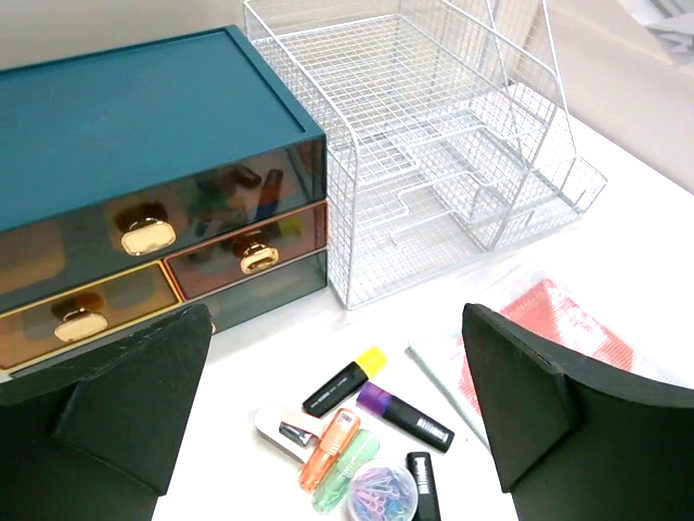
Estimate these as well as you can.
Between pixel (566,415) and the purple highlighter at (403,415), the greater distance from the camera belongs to the purple highlighter at (403,415).
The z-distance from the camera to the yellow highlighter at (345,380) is 17.9 in.
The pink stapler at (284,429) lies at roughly 16.3 in from the camera.
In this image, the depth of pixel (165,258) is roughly 14.6 in.
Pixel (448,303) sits 21.1 in from the camera.
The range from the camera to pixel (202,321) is 5.7 in.
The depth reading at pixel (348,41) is 23.0 in.
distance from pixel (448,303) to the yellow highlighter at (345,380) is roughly 6.7 in
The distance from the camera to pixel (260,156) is 13.4 in.
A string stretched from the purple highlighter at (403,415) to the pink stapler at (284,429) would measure 4.8 in.
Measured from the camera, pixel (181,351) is 5.0 in away.
